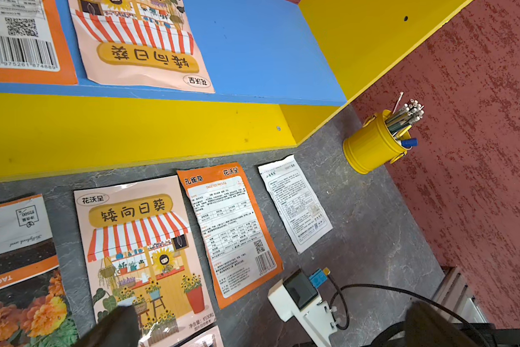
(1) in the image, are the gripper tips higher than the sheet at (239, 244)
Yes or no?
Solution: No.
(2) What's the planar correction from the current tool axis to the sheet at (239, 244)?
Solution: Left by 4.3 centimeters, down by 18.3 centimeters.
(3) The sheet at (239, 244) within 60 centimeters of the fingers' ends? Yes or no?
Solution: Yes.
